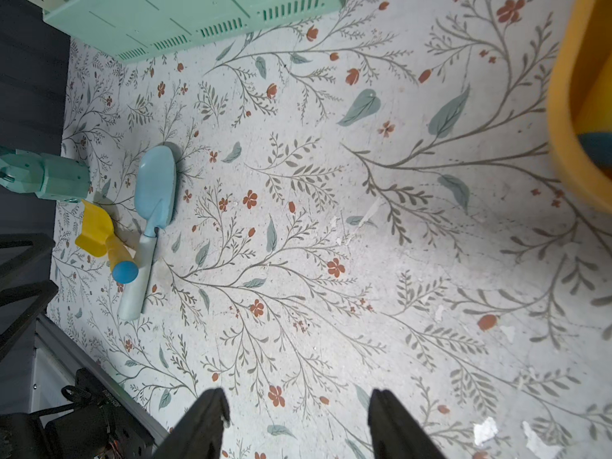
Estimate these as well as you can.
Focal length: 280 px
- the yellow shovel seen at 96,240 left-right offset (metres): left by 0.301
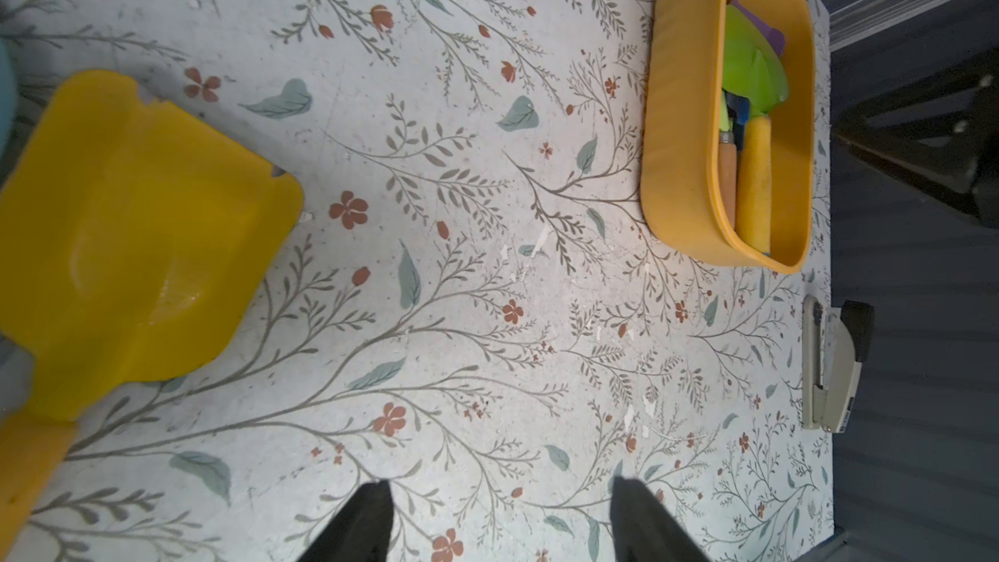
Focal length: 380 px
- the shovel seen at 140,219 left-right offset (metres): left by 0.123
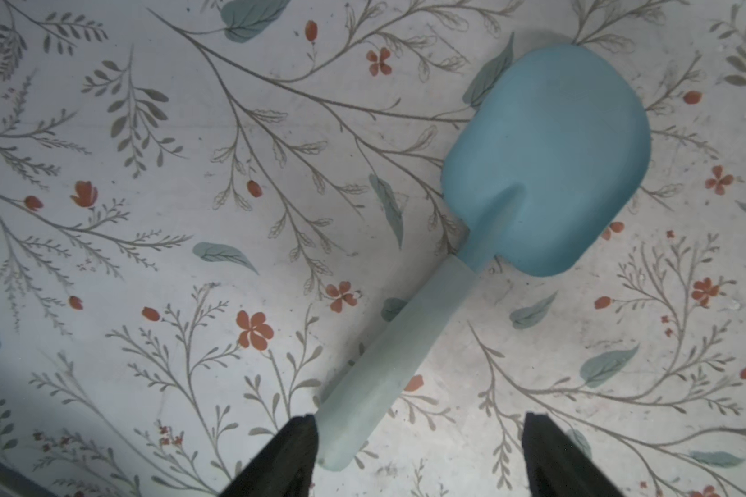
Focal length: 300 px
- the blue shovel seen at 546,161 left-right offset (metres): right by 0.058
